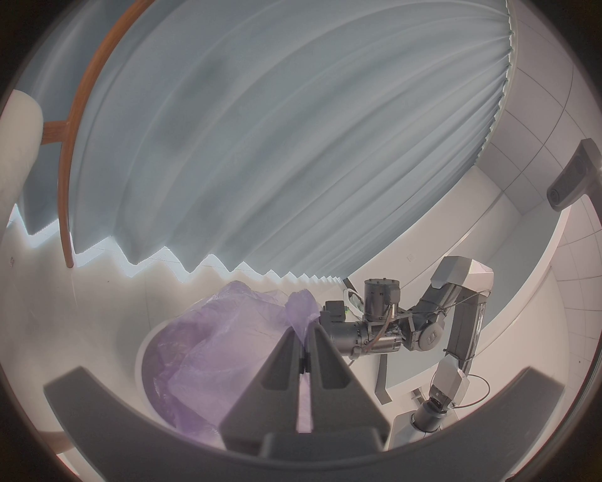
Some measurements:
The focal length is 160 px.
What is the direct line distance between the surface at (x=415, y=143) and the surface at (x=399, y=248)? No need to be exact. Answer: I'd say 176 cm.
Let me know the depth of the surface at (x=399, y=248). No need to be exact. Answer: Depth: 207 cm.
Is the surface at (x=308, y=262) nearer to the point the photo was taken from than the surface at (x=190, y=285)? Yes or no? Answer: No.
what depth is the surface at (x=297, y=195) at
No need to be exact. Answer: Depth: 63 cm.
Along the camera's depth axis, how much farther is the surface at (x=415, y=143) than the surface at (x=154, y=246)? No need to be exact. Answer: Looks like 21 cm.
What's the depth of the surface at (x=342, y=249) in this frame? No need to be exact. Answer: Its depth is about 127 cm.
